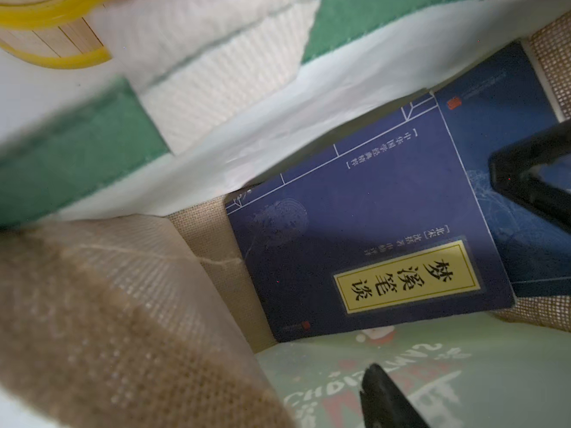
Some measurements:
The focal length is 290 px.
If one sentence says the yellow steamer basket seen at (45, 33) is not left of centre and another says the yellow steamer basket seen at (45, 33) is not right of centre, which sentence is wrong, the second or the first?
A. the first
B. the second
A.
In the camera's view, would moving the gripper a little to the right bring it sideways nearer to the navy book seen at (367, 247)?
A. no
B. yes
B.
